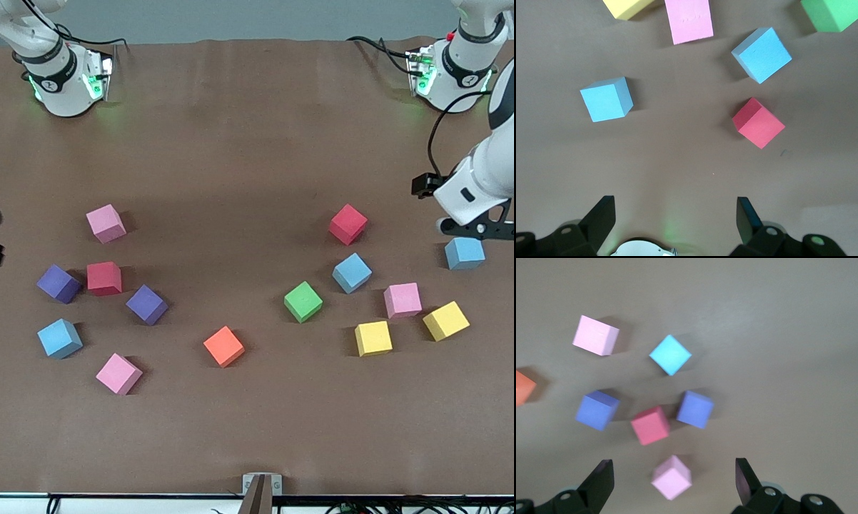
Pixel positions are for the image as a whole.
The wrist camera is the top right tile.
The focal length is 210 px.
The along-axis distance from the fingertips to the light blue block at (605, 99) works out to 19.1 centimetres.
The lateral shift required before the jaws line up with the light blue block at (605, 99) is 12.9 centimetres left.
